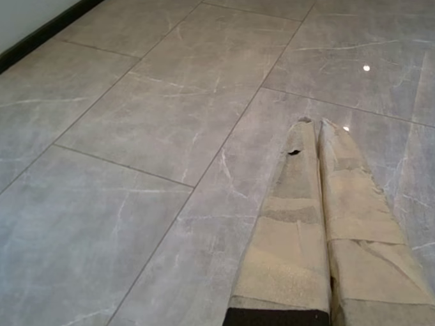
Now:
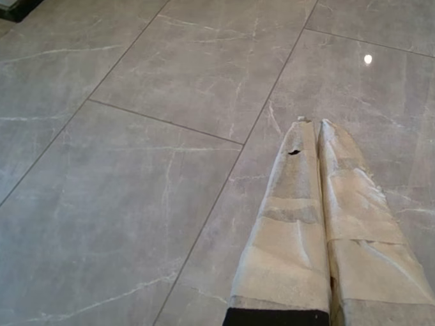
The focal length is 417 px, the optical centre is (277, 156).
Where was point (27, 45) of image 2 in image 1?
[3, 95]
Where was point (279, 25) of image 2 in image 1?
[238, 83]
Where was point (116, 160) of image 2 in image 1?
[72, 199]
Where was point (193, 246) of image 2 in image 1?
[135, 280]
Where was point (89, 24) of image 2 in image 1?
[63, 78]
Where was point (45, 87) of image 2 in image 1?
[14, 132]
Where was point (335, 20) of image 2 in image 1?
[290, 80]
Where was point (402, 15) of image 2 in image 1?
[351, 77]
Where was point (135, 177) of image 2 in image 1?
[87, 215]
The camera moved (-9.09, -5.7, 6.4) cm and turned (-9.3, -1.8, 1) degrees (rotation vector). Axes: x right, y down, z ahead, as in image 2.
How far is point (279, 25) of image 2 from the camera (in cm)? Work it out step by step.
In image 1: (238, 83)
Lens distortion: small
With the camera's turn undone = (238, 83) rotated by (9.3, 1.8, -1) degrees = (248, 11)
Parallax in x = 248 - 279 = -31 px
Pixels from centre = 248 - 277 = -29 px
Depth = (focal length × move right - pixels from centre × move ahead) / parallax = (417 × (-9.09) - (-29) × 6.4) / (-31) = (-3790.53 - (-185.6)) / (-31) = -3604.93 / (-31) = 116.3 cm
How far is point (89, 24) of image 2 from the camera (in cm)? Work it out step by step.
In image 1: (63, 78)
Lens distortion: small
With the camera's turn undone = (63, 78) rotated by (9.3, 1.8, -1) degrees = (68, 11)
Parallax in x = 68 - 89 = -21 px
Pixels from centre = 68 - 277 = -209 px
Depth = (focal length × move right - pixels from centre × move ahead) / parallax = (417 × (-9.09) - (-209) × 6.4) / (-21) = (-3790.53 - (-1337.6)) / (-21) = -2452.93 / (-21) = 116.8 cm
